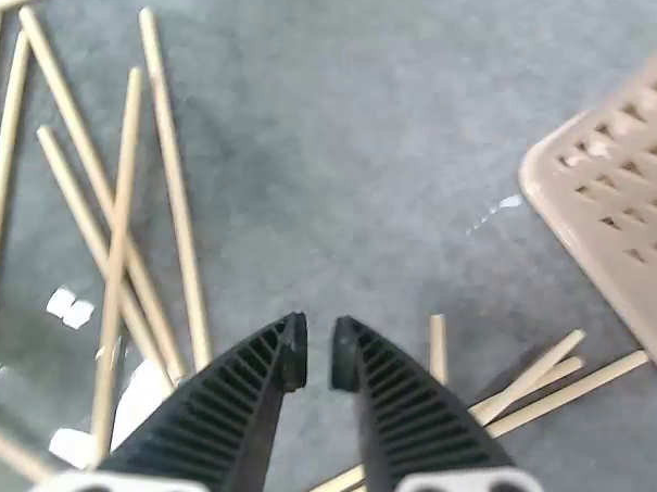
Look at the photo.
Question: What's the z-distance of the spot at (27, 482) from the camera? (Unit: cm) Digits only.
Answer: 21.4

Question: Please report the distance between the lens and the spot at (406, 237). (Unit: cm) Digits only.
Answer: 23.4

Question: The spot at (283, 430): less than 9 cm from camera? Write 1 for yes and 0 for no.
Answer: 0

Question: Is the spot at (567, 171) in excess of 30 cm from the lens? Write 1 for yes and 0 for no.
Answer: 0

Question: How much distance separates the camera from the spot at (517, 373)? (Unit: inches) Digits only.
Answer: 8.8

